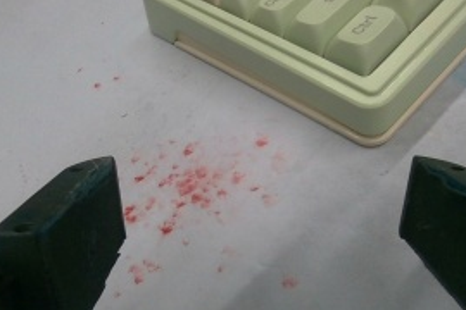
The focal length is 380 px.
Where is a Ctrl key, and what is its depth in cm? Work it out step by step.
Pixel: (373, 33)
Edges: (348, 22), (384, 59)
Size in the image = √((384 - 348)² + (59 - 22)²) = 52 px
Actual size ≈ 1.7 cm
Distance from the camera = focal length · actual size / size in the image = 380 · 1.7 / 52 = 12.4 cm
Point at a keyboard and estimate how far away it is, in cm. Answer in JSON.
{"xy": [351, 57], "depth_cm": 12.1}
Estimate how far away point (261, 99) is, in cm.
16.0
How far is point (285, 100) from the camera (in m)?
0.151
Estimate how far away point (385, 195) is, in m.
0.123
